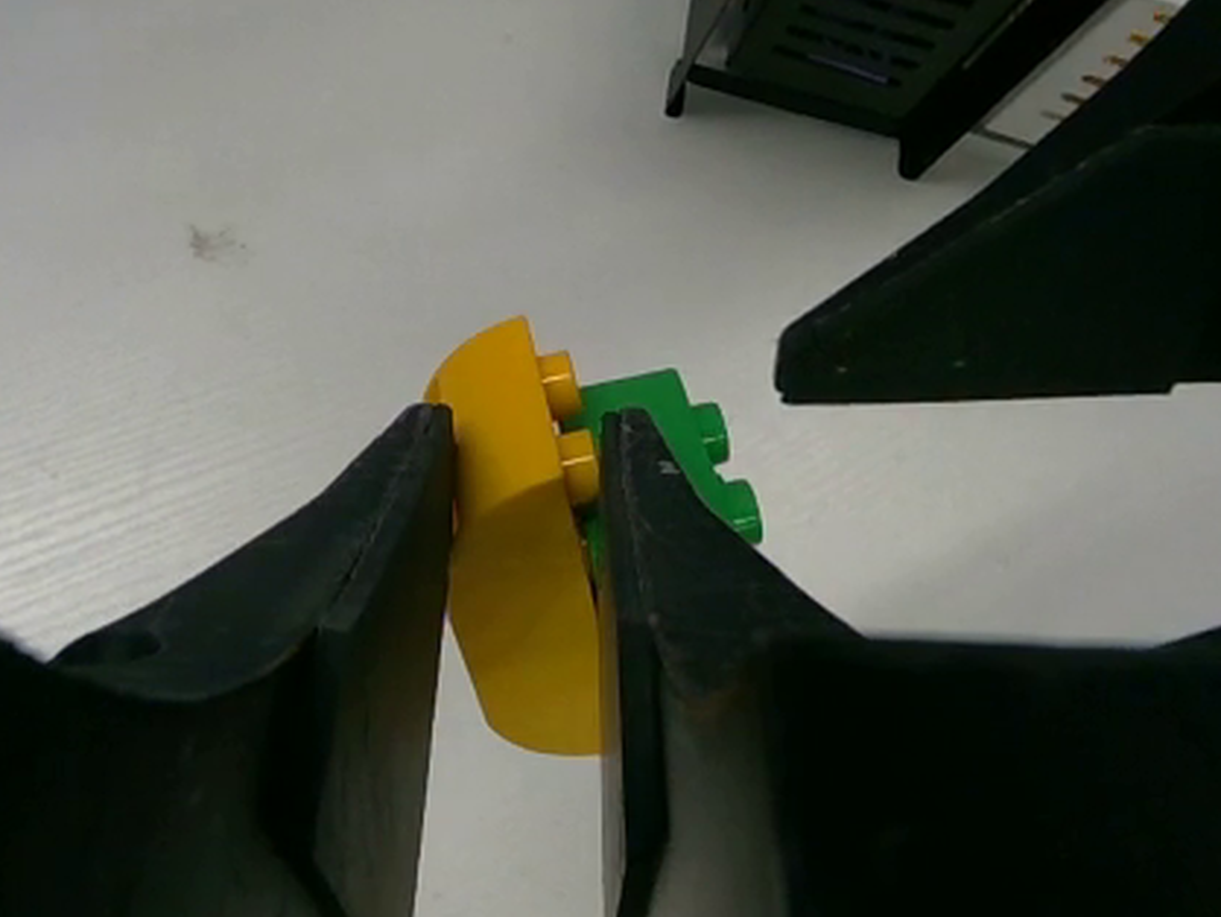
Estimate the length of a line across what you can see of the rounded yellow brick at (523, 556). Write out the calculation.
True span ≈ 6.4 cm
Edges: (501, 323), (543, 750)
Apparent span = √((543 − 501)² + (750 − 323)²) = 429 px
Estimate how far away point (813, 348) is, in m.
0.173
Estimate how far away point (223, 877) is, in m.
0.058
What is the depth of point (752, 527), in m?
0.149
